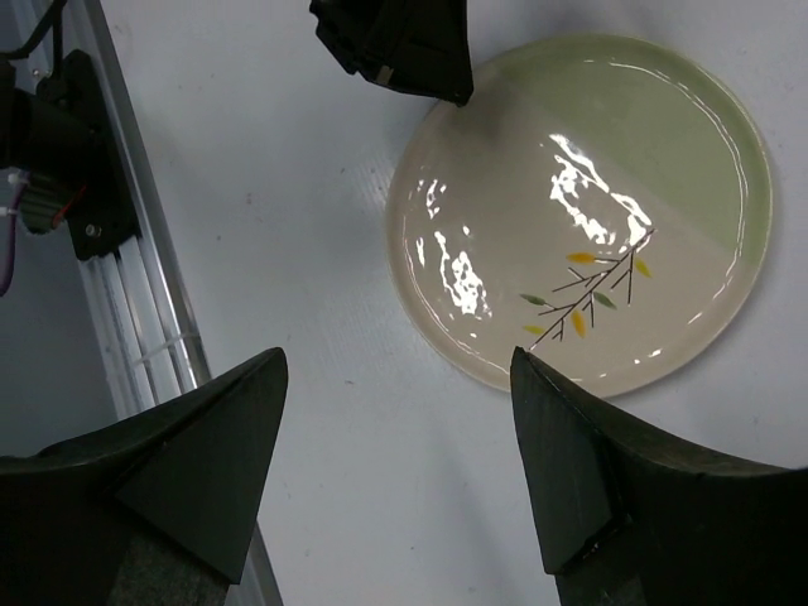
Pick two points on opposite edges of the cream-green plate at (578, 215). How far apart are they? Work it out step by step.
Real size ≈ 21.5 cm
Opposite edges: (390, 199), (768, 228)
Size in the image = √((768 - 390)² + (228 - 199)²) = 379 px
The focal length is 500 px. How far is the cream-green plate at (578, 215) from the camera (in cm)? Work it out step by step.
Distance from the camera = focal length · real size / size in the image = 500 · 21.5 / 379 = 28.4 cm
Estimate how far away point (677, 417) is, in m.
0.260
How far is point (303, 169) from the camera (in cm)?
36.6
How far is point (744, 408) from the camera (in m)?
0.249
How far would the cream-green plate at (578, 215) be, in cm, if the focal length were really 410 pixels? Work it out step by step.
Distance from the camera = focal length · real size / size in the image = 410 · 21.5 / 379 = 23.3 cm
